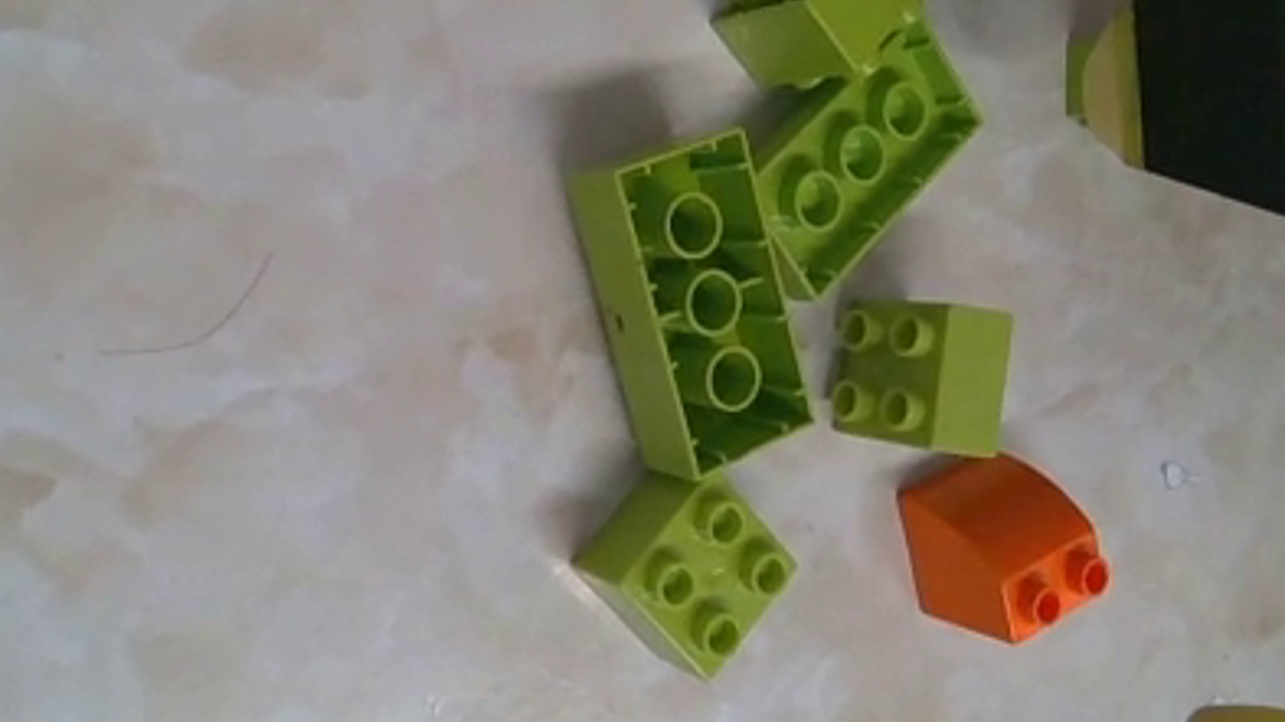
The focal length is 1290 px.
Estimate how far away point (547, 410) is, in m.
0.263
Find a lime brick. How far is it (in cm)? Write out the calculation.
Pixel: (688, 566)
Endpoints: (621, 505), (753, 622)
Size in the image = sqrt((753 - 621)^2 + (622 - 505)^2) = 176 px
Real size ≈ 3.6 cm
Depth = focal length * real size / size in the image = 1290 * 3.6 / 176 = 26.4 cm
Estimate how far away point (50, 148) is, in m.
0.218
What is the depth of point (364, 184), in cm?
24.4
